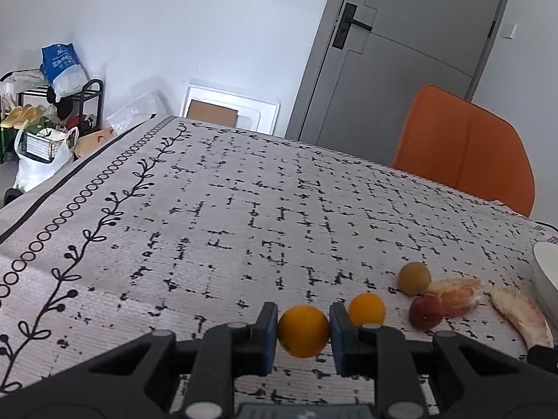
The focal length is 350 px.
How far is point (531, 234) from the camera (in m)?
0.479
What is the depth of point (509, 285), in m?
0.317
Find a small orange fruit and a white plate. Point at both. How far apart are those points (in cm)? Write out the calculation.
Small orange fruit: at (302, 326), depth ≈ 12.6 cm
White plate: at (554, 269), depth ≈ 35.3 cm
Gap across the image ≈ 31.8 cm
Depth gap = 35.3 - 12.6 = 22.7 cm
Distance = sqrt(gap across the image^2 + depth gap^2) = sqrt(31.8^2 + 22.7^2) = 39.1 cm
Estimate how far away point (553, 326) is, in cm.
27.3
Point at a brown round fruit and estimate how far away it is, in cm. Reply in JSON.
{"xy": [415, 278], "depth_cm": 24.9}
